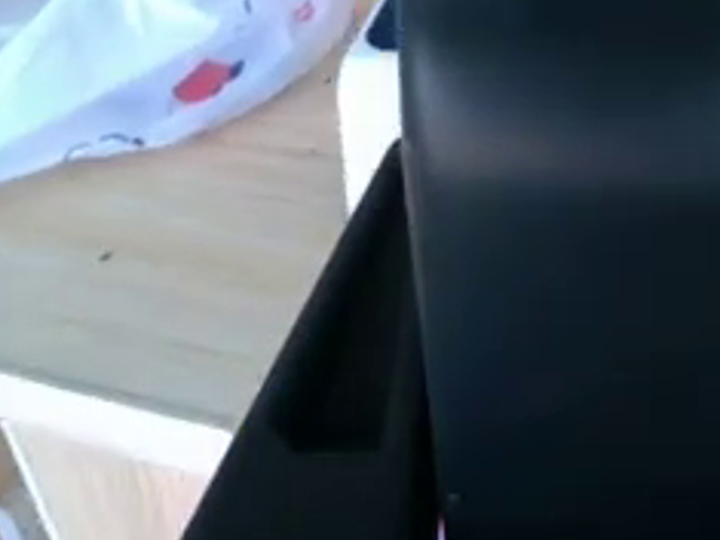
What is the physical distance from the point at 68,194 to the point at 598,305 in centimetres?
35.3

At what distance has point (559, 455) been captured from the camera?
0.234 feet

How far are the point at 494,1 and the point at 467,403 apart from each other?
0.028m

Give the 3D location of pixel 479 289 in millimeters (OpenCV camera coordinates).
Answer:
(7, 1, 61)

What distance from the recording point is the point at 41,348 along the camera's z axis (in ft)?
1.059

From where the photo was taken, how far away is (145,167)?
403 mm

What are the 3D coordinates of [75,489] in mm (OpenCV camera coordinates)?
(-79, 62, 319)

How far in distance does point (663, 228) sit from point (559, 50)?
0.012m

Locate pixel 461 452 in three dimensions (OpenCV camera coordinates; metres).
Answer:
(0.008, 0.013, 0.073)

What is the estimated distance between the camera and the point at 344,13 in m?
0.488

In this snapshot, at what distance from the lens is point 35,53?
394mm

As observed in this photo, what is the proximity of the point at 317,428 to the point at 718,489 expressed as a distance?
0.111 ft

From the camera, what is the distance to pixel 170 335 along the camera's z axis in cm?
31.8

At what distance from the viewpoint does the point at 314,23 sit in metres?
0.454

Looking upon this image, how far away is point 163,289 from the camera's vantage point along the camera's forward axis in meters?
0.335

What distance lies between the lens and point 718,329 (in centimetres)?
6.0
